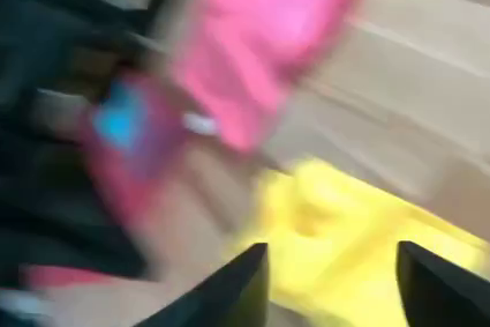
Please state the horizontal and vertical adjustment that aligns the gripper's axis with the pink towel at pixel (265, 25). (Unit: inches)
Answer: left by 1.8, up by 3.2
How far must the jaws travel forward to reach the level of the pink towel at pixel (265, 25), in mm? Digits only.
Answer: 292
